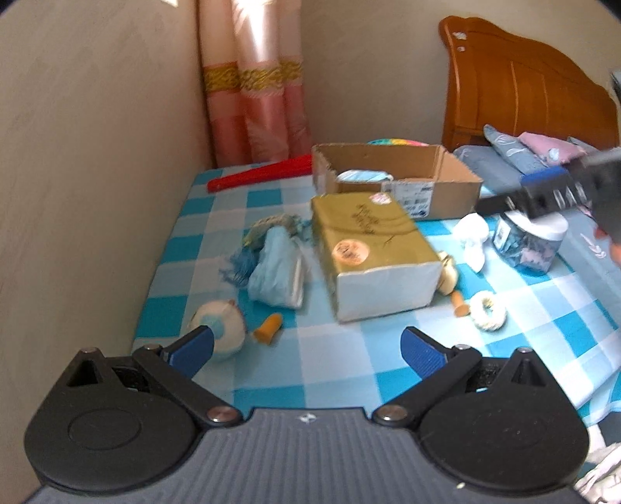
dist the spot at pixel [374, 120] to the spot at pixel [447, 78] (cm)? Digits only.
42.1
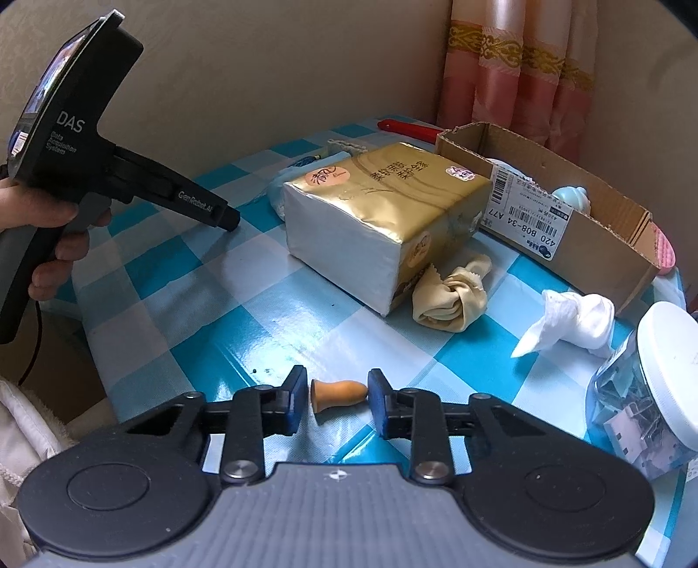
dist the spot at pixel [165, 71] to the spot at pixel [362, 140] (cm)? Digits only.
27.9
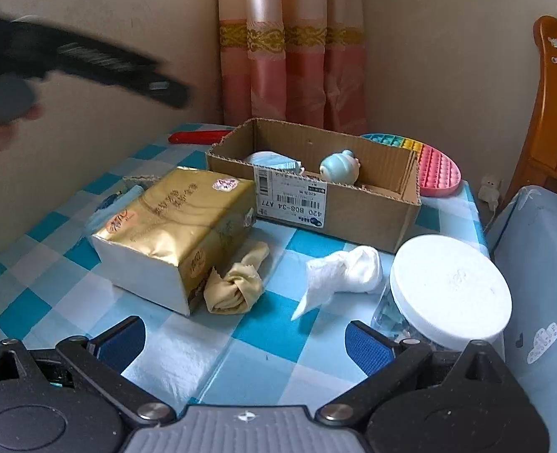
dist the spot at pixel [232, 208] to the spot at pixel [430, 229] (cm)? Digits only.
24.5
